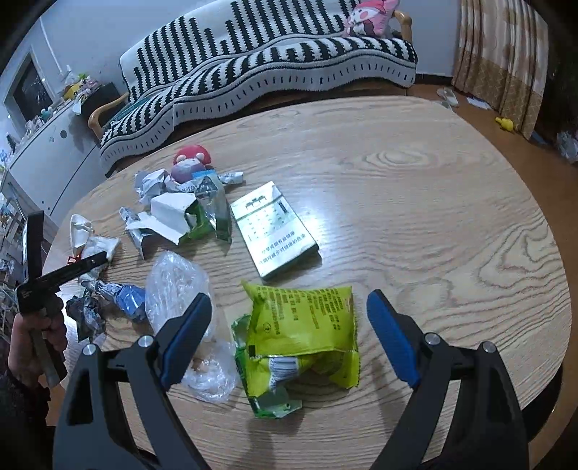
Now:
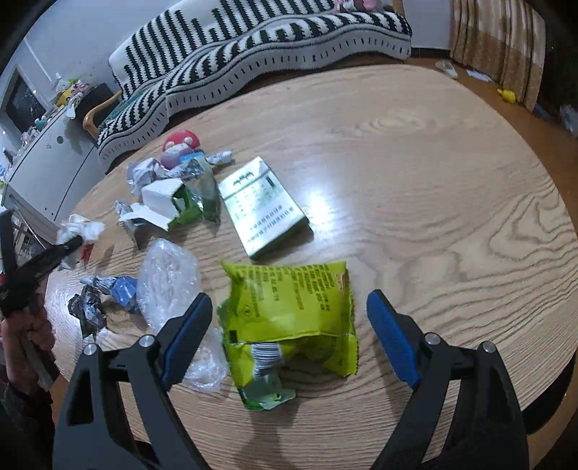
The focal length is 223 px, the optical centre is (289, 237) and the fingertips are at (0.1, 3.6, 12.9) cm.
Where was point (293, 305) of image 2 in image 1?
[310, 324]
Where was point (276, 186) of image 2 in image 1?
[288, 212]
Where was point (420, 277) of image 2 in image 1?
[416, 302]
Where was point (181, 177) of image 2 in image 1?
[194, 193]
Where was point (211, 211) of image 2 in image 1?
[224, 230]
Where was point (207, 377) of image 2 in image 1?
[216, 388]
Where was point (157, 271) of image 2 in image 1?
[168, 284]
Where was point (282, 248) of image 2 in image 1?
[291, 271]
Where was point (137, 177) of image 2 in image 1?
[147, 187]
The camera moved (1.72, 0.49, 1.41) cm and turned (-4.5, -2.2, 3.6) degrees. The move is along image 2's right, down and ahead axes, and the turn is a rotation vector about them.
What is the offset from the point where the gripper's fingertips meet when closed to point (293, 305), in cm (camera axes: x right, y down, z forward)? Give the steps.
Same point in image 1: (310, 324)
Lens distortion: small
Corrected for the turn = (310, 324) rotated by (4.5, 2.2, -3.6) degrees = (323, 303)
Shift in x = 323 - 293 = 30 px
Pixels from centre = 323 - 289 = 34 px
Depth = (focal length * move right - pixels from centre * move ahead) / shift = (223 * 1.72 - 34 * 1.41) / 30 = (383.56 - 47.94) / 30 = 335.62 / 30 = 11.2 cm
Right of the camera = (x - centre x) * depth / focal length = (293 - 289) * 11.2 / 223 = 0.2 cm
Down from the camera = (y - centre y) * depth / focal length = (305 - 237) * 11.2 / 223 = 3.4 cm
Offset = (right, down, depth) - fingertips = (0.2, 3.4, 11.2) - (0.1, 3.6, 12.9) = (0.1, -0.2, -1.7) cm
Would the fingertips close on that exact spot? yes
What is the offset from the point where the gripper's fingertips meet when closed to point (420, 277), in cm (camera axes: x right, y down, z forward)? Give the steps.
Same point in image 1: (416, 302)
Lens distortion: too large to triangulate
Estimated depth ~ 13.8 cm
Right of the camera ~ 9.4 cm
Down from the camera ~ 2.9 cm
Offset = (right, down, depth) - fingertips = (9.4, 2.9, 13.8) - (0.1, 3.6, 12.9) = (9.3, -0.7, 0.9) cm
Would the fingertips close on that exact spot? no
